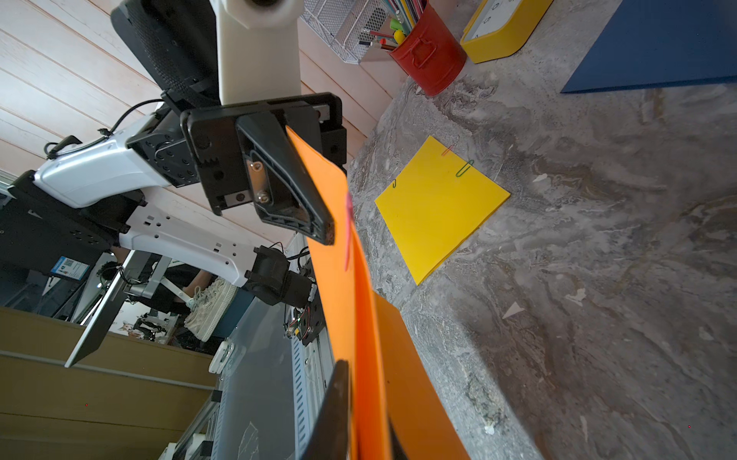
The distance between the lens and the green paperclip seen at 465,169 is 36.1 cm.
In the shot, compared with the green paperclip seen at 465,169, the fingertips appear lower.
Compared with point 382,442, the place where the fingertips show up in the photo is higher.
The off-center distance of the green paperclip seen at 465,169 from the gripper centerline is 15.3 cm to the right.
